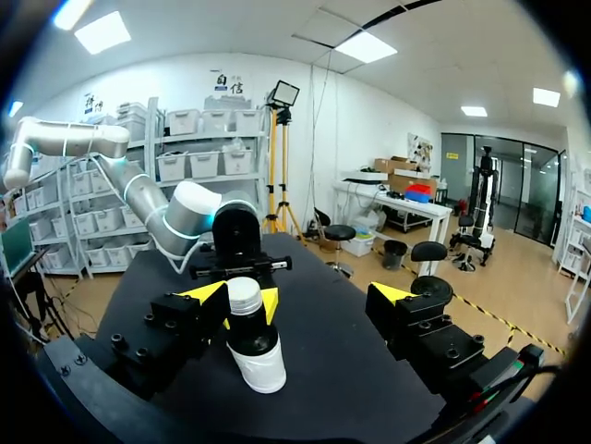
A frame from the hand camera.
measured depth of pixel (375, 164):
2.95 meters
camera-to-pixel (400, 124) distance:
3.13 meters
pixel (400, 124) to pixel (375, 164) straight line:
1.21 meters
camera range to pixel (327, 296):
0.45 meters
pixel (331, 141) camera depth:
2.61 meters
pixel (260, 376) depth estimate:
0.18 meters
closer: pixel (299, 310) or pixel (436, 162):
Pixel (299, 310)
